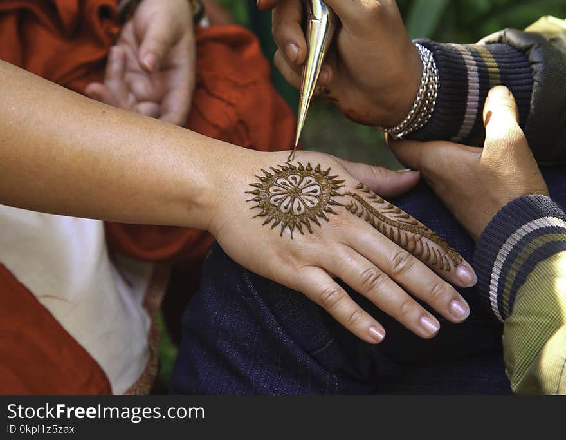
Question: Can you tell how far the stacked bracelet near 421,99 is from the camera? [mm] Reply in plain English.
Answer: The distance between the lens and the stacked bracelet near 421,99 is 573 mm.

